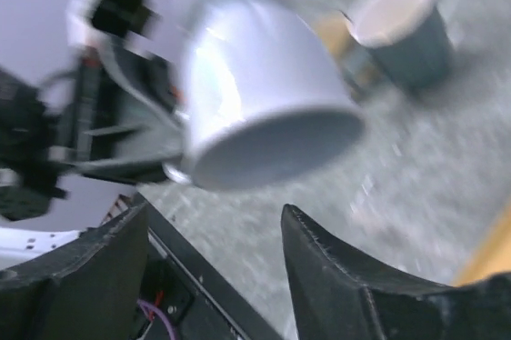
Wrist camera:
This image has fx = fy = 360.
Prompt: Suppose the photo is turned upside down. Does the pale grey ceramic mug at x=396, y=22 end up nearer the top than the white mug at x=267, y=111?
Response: No.

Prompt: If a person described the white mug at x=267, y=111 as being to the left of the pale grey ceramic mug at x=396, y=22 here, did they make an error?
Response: No.

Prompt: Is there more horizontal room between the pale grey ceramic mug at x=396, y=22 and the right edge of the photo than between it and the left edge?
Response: No.

